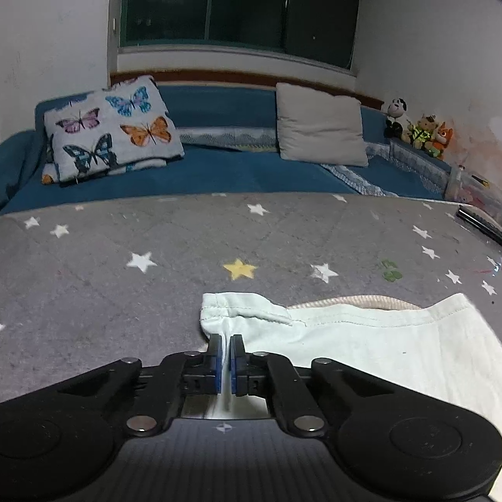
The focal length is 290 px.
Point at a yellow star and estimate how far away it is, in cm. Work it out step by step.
Position in the image: (240, 268)
Opposite edges: (227, 270), (256, 267)
Apparent size = sqrt((256 - 227)**2 + (270 - 267)**2) = 29 px
Real size ~ 2.5 cm
Depth = focal length * real size / apparent size = 290 * 2.5 / 29 = 25.0 cm
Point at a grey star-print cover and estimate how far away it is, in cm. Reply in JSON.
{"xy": [69, 290], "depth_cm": 20.4}
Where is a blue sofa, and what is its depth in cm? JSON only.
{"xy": [224, 170], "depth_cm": 125.7}
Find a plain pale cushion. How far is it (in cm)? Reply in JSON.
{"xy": [320, 126], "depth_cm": 144.4}
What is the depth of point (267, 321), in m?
0.187
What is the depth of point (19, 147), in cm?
103.5
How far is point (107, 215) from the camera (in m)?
0.290
